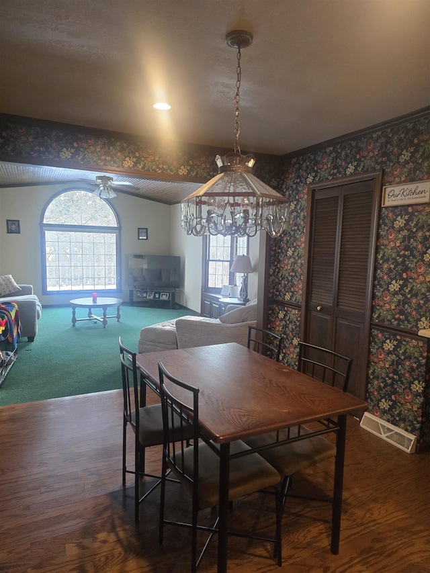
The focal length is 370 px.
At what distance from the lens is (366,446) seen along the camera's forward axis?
9.64 ft

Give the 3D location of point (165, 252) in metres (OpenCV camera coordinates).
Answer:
(-1.28, -0.89, 9.65)

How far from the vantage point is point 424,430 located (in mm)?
2887

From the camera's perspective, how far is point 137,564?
5.92 feet

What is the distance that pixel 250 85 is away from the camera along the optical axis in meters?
2.39

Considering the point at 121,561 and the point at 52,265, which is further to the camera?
the point at 52,265

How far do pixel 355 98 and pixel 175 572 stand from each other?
9.86ft

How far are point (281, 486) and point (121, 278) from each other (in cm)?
765

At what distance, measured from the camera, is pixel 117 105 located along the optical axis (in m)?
2.75

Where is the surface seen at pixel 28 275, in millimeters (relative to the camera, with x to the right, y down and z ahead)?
(-4178, -241, 8312)

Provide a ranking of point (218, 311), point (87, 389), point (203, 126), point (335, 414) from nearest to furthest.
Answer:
point (335, 414), point (203, 126), point (87, 389), point (218, 311)

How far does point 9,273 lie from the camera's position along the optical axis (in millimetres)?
8117

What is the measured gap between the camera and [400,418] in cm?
300

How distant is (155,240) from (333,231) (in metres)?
6.51

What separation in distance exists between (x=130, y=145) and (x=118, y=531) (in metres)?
3.03

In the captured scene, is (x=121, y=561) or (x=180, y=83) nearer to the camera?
(x=121, y=561)

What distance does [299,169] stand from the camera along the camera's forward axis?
399 cm

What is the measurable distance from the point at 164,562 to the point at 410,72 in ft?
9.75

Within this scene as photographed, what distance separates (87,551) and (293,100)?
3000 millimetres

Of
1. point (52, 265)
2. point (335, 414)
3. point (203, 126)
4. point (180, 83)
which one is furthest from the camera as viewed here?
point (52, 265)

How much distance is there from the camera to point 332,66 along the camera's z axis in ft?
6.93

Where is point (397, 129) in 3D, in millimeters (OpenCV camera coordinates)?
(1443, -1238, 2934)

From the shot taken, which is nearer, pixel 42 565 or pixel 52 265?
pixel 42 565
